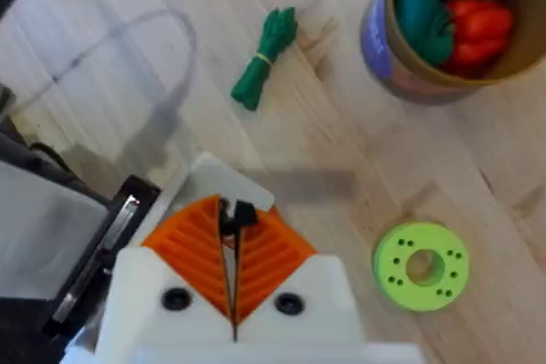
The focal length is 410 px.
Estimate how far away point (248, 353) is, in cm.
11.2
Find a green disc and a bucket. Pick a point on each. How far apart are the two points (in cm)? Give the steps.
Green disc: pixel (424, 295), depth ≈ 39.8 cm
Bucket: pixel (414, 80), depth ≈ 34.9 cm
Difference in the image plane ≈ 19.9 cm
Depth difference = 39.8 − 34.9 = 4.9 cm
Total distance = √(difference in the image plane² + depth difference²) = √(19.9² + 4.9²) = 20.5 cm
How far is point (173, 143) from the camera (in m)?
0.414
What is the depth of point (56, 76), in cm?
41.3
